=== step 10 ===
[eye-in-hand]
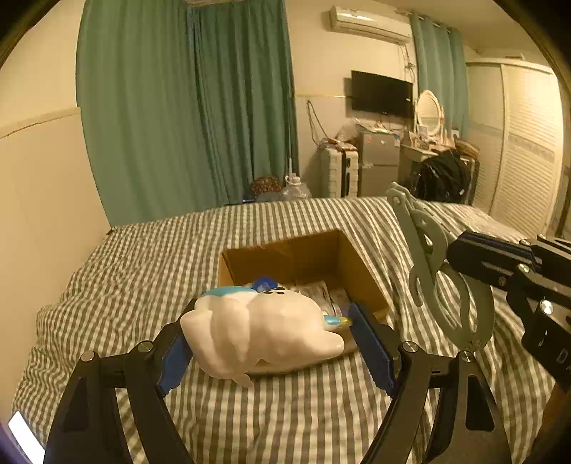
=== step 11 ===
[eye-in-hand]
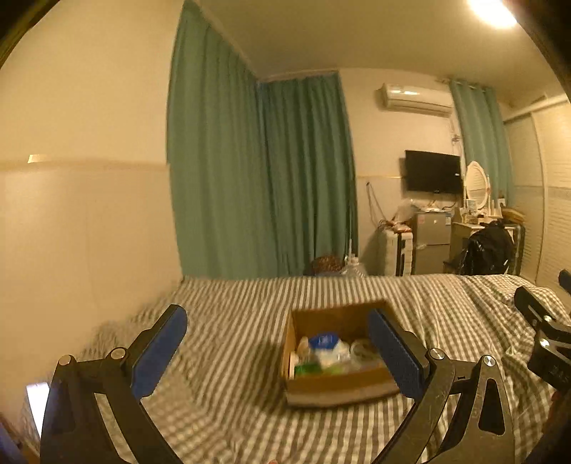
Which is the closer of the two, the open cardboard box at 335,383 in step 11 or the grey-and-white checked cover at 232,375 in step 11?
open cardboard box
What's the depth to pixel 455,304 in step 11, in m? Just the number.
0.448
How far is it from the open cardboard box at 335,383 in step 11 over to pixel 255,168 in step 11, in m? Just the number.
1.944
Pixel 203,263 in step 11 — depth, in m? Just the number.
1.151
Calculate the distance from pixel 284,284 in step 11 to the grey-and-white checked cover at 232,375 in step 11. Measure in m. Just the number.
0.411
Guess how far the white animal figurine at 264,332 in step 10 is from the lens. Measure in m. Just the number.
0.082
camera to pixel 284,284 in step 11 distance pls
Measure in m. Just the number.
0.760
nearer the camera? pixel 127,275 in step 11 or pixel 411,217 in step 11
pixel 127,275 in step 11
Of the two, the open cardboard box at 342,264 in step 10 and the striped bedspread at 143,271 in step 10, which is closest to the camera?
open cardboard box
